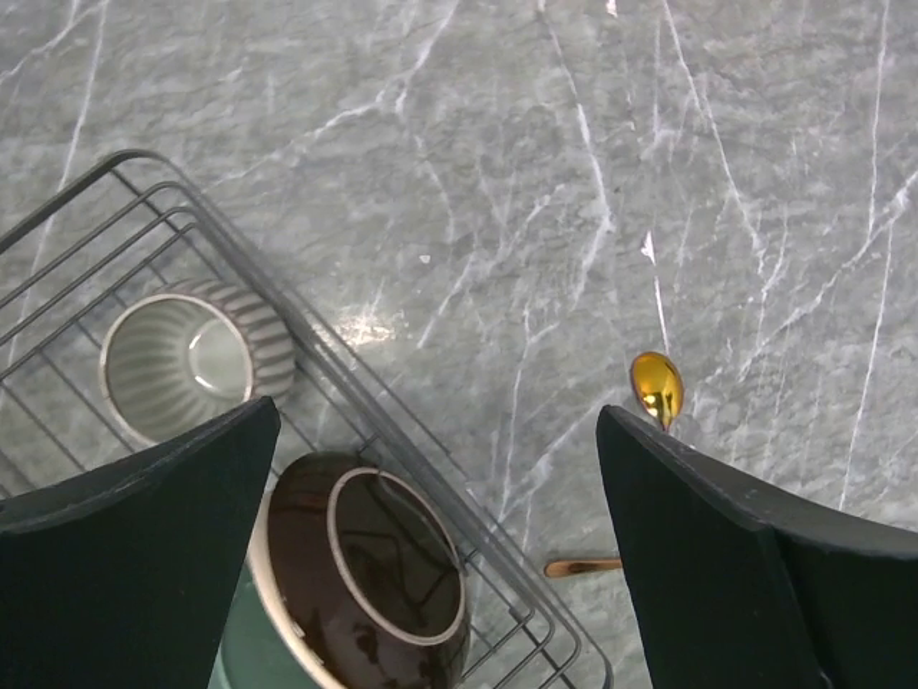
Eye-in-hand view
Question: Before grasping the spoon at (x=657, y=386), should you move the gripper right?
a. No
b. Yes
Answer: b

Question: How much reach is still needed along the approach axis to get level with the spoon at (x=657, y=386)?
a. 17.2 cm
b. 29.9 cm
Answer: a

